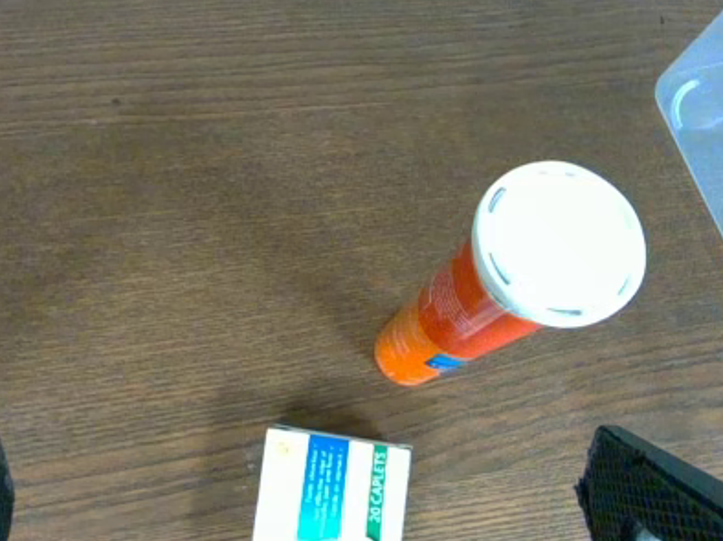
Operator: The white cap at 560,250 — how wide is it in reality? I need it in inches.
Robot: 1.4
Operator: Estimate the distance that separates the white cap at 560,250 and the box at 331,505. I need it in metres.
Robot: 0.125
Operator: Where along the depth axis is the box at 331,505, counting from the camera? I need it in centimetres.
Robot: 19.9
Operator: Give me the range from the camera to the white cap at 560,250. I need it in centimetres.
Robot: 11.7
